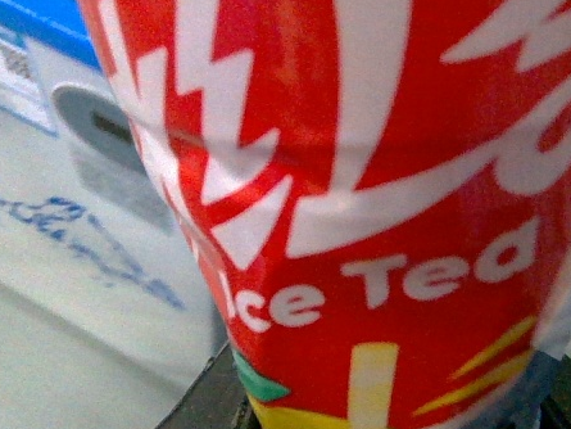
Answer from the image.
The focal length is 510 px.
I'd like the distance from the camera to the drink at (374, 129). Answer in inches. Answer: about 1.9 inches
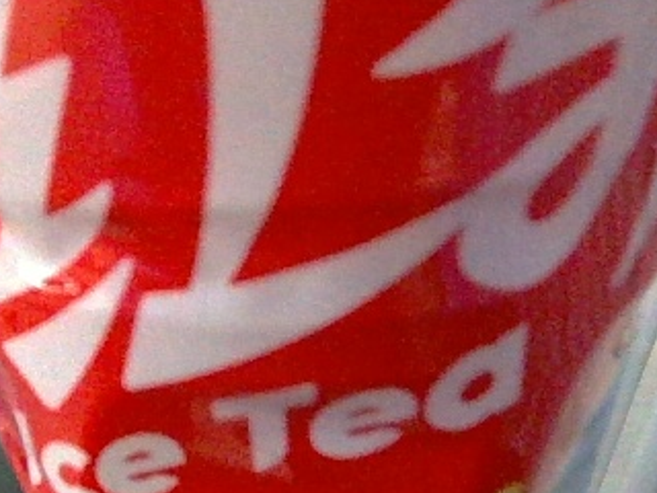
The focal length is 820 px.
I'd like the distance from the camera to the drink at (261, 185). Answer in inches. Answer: about 2.0 inches
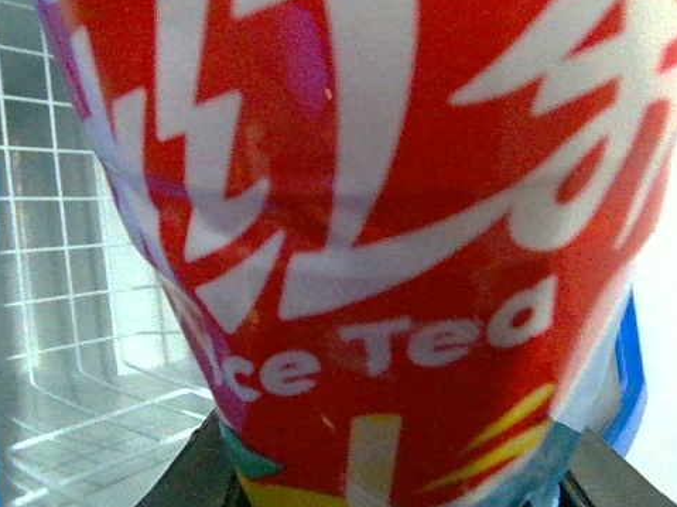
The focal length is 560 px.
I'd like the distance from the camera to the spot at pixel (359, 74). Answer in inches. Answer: about 1.9 inches
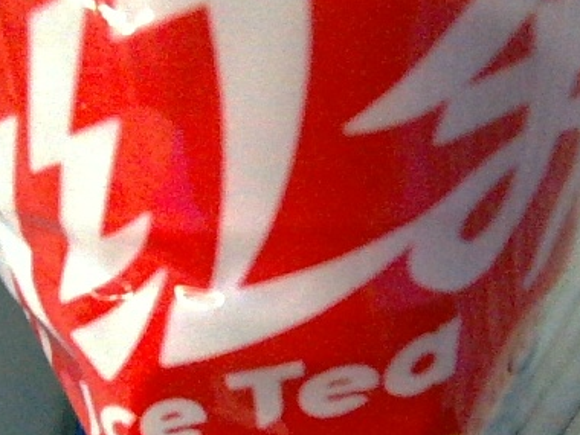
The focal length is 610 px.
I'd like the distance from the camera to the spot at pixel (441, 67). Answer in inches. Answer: about 2.0 inches
